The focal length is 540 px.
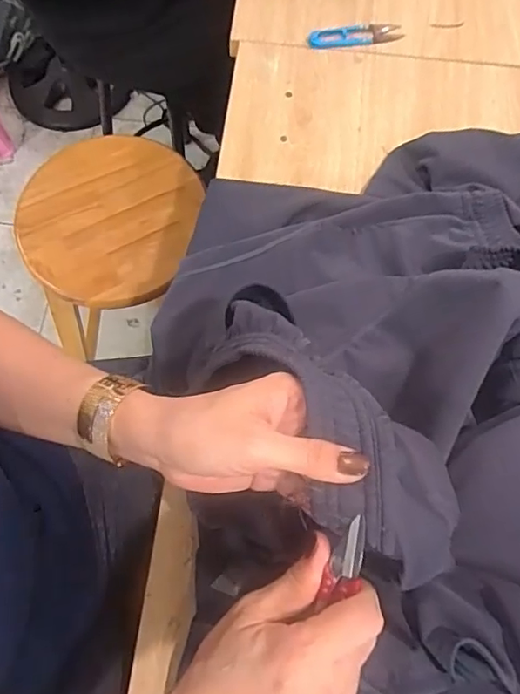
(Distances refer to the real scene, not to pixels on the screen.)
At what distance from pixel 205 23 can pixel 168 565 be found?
0.709m

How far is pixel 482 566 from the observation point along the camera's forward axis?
351 millimetres

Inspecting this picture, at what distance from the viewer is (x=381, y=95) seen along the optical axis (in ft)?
2.187

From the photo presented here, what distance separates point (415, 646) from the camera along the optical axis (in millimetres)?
335

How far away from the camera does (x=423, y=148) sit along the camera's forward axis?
61.6cm

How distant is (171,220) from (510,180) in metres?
0.433

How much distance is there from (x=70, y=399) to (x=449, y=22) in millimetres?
695

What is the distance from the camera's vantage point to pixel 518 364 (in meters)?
0.439

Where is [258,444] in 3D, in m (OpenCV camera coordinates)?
(-0.002, 0.048, 0.272)

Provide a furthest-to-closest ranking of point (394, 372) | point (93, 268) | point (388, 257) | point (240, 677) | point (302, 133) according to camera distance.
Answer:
point (93, 268), point (302, 133), point (388, 257), point (394, 372), point (240, 677)

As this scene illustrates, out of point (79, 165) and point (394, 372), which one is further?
point (79, 165)

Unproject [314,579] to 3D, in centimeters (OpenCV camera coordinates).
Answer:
(2.7, 11.9, 28.4)

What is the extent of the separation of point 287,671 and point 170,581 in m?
0.243

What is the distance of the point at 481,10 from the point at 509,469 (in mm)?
630

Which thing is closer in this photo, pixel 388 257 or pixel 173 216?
pixel 388 257

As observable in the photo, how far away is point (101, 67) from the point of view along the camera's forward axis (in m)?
0.862

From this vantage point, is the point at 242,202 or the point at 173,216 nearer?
the point at 242,202

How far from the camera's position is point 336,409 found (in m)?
0.299

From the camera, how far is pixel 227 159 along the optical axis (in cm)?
61.5

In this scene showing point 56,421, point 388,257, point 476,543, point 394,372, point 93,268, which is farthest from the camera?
point 93,268

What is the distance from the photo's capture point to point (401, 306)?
0.487m

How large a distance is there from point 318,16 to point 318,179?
0.256 meters

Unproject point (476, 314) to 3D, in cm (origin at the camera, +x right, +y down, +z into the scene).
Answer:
(17.2, -2.7, 44.6)
